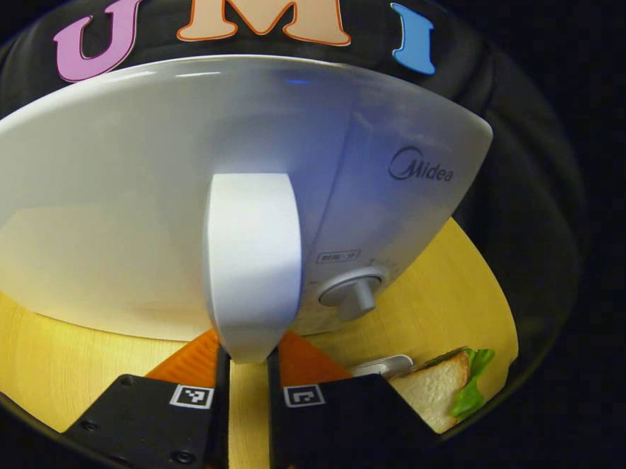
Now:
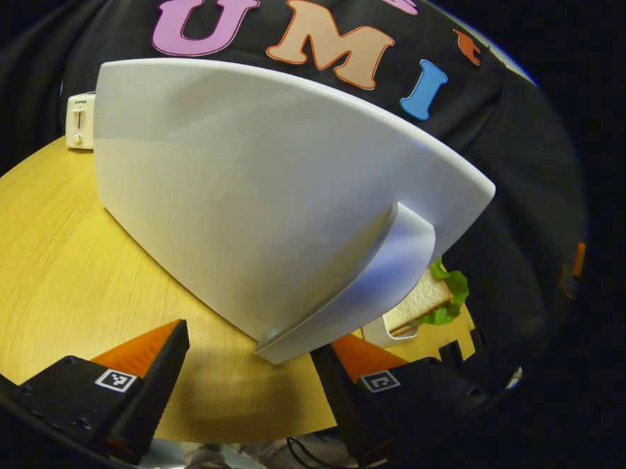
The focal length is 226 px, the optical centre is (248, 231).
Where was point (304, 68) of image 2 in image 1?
[237, 40]
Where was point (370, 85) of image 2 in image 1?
[343, 40]
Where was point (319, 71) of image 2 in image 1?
[262, 37]
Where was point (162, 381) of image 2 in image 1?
on the gripper
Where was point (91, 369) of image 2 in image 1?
on the gripper
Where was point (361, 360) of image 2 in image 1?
on the gripper
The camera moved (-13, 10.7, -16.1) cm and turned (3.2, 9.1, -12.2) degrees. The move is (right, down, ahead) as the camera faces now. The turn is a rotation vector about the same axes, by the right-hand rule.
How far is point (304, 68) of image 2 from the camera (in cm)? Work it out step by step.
In image 1: (237, 40)
Lens distortion: too large to triangulate
Depth by eye ≈ 45.1 cm
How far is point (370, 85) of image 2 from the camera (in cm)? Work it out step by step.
In image 1: (343, 40)
Lens distortion: too large to triangulate
Depth by eye ≈ 46.2 cm
